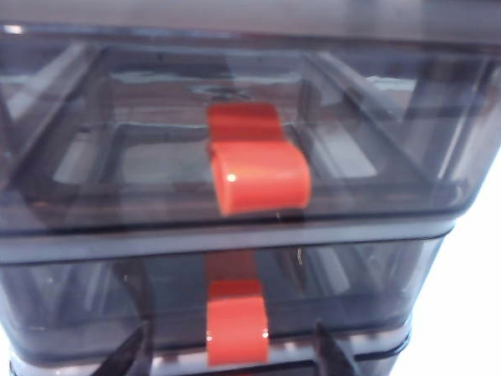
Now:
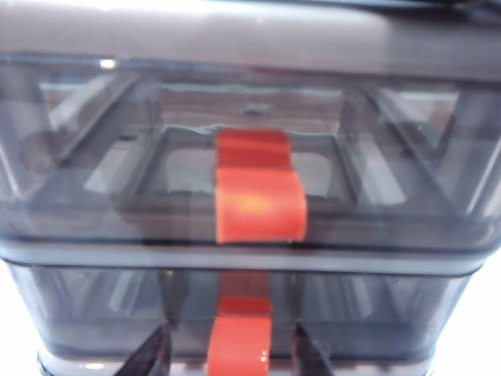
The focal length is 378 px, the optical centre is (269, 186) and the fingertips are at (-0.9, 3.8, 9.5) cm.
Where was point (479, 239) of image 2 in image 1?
[452, 200]
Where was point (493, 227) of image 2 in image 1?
[462, 190]
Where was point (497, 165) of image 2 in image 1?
[464, 130]
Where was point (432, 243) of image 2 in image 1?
[410, 205]
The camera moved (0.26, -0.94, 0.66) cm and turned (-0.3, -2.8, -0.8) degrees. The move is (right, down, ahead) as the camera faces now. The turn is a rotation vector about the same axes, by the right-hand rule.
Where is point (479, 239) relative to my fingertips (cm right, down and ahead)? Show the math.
In image 1: (452, 200)
Lens distortion: small
Corrected for the turn = (452, 200) rotated by (0.3, 2.8, 0.8) degrees = (475, 201)
Disparity in y = 201 - 239 = -38 px
Pixels from centre = 201 - 186 = 15 px
Depth = (focal length · move down - pixels from centre · move ahead) / disparity = (378 · (-0.94) - 15 · 0.66) / (-38) = (-355.32 - 9.9) / (-38) = -365.22 / (-38) = 9.6 cm
Right of the camera = (x - centre x) · depth / focal length = (479 - 269) · 9.6 / 378 = 5.3 cm
Down from the camera = (y - centre y) · depth / focal length = (239 - 186) · 9.6 / 378 = 1.3 cm
From the fingertips = (right, down, depth) - fingertips = (5.3, 1.3, 9.6) - (-0.9, 3.8, 9.5) = (6.2, -2.5, 0.1) cm
Between the fingers? no
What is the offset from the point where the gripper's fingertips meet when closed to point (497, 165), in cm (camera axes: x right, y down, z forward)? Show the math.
In image 1: (464, 130)
Lens distortion: small
Corrected for the turn = (464, 130) rotated by (0.3, 2.8, 0.8) degrees = (489, 129)
Disparity in y = 129 - 165 = -36 px
Pixels from centre = 129 - 186 = -57 px
Depth = (focal length · move down - pixels from centre · move ahead) / disparity = (378 · (-0.94) - (-57) · 0.66) / (-36) = (-355.32 - (-37.62)) / (-36) = -317.7 / (-36) = 8.8 cm
Right of the camera = (x - centre x) · depth / focal length = (497 - 269) · 8.8 / 378 = 5.3 cm
Down from the camera = (y - centre y) · depth / focal length = (165 - 186) · 8.8 / 378 = -0.5 cm
From the fingertips = (right, down, depth) - fingertips = (5.3, -0.5, 8.8) - (-0.9, 3.8, 9.5) = (6.2, -4.3, -0.7) cm
Between the fingers? no
